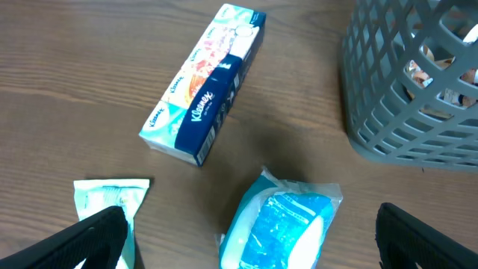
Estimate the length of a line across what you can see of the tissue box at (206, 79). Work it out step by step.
Real size ~ 8.2 cm
Edge pixels: (181, 67), (235, 94)
Apparent size = sqrt((235 - 181)**2 + (94 - 67)**2) = 60 px
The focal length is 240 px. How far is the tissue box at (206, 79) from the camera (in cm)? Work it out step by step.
Distance from the camera = focal length * real size / apparent size = 240 * 8.2 / 60 = 32.8 cm
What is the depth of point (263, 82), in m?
0.39
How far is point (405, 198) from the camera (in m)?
0.31
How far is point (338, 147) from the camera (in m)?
0.34
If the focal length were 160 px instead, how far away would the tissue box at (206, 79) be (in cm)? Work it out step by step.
Distance from the camera = focal length * real size / apparent size = 160 * 8.2 / 60 = 21.9 cm
